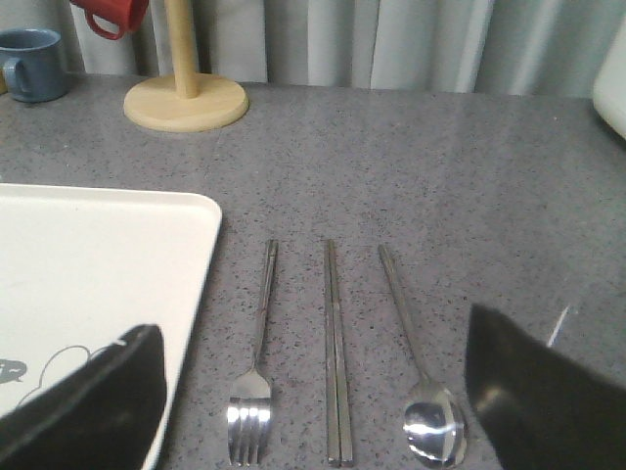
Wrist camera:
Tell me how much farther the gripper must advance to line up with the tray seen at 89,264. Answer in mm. It's 241 millimetres.
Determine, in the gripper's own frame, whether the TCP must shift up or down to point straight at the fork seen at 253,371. Move the gripper down.
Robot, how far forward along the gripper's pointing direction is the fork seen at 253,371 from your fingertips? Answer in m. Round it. Approx. 0.15 metres.
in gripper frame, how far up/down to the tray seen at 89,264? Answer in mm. It's 90 millimetres down.
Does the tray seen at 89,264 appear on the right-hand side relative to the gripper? no
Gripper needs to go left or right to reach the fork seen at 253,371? The fork seen at 253,371? left.
